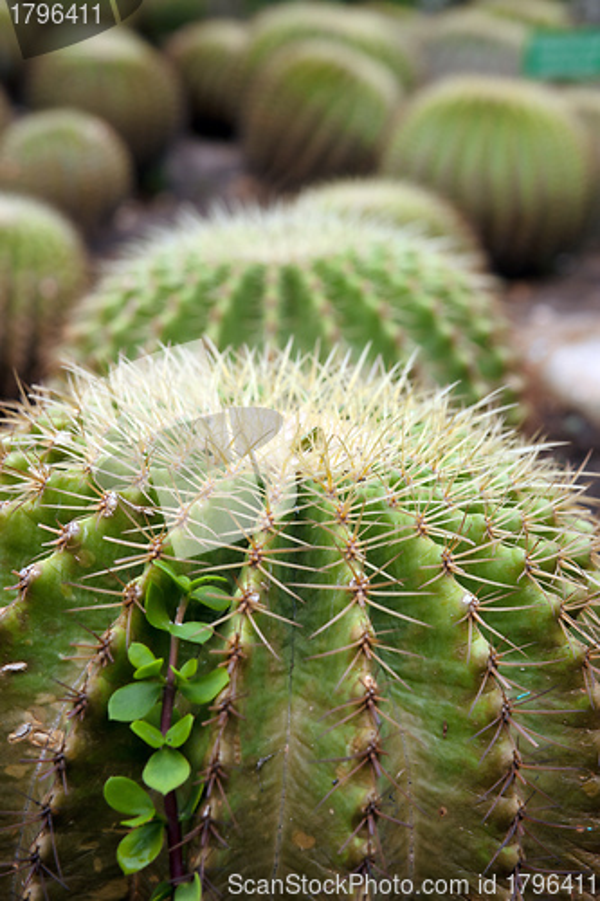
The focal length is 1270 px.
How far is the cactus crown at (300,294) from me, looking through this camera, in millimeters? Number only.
1062

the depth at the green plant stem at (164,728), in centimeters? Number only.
63.4

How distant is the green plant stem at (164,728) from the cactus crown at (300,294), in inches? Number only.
20.1

